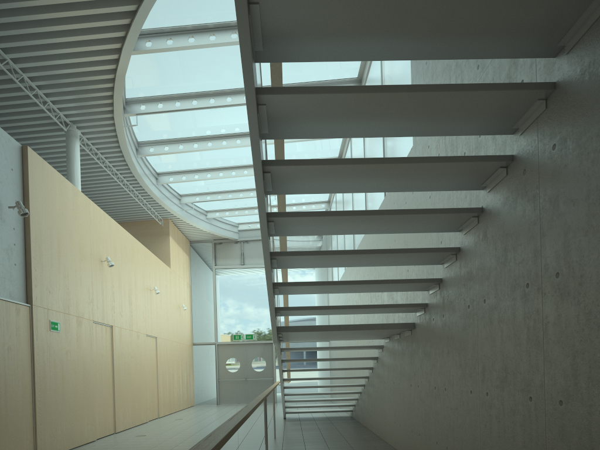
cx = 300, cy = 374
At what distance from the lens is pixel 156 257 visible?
12.6 meters

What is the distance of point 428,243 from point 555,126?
7.65 ft

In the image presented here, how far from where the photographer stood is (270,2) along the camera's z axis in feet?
6.82

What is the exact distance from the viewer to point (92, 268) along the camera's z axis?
8.50m

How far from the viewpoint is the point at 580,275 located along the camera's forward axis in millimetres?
2351

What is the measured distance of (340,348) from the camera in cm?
729

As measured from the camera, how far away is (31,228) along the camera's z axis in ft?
21.3

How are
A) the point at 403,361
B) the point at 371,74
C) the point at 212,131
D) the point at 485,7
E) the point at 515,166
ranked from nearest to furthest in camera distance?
the point at 485,7 → the point at 515,166 → the point at 403,361 → the point at 371,74 → the point at 212,131

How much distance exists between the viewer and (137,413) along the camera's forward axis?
10.8 meters

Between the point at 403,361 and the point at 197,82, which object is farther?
the point at 197,82

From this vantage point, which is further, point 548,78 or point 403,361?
point 403,361

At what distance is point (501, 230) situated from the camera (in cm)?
319

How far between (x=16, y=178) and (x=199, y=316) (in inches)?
429

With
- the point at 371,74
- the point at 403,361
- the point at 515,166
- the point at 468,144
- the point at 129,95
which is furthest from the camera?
the point at 129,95

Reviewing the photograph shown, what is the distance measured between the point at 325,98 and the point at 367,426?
7.10m

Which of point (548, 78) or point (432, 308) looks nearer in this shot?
point (548, 78)

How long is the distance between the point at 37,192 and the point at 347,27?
19.3 ft

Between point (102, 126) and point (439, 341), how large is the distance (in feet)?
23.7

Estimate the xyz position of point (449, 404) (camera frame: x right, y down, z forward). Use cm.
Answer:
(131, 26, 436)

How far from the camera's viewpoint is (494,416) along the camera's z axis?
3386mm

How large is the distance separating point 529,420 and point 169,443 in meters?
6.03

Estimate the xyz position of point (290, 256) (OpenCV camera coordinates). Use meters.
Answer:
(-0.07, -0.93, 3.95)

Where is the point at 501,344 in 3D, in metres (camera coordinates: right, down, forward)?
(1.31, -0.19, 3.25)
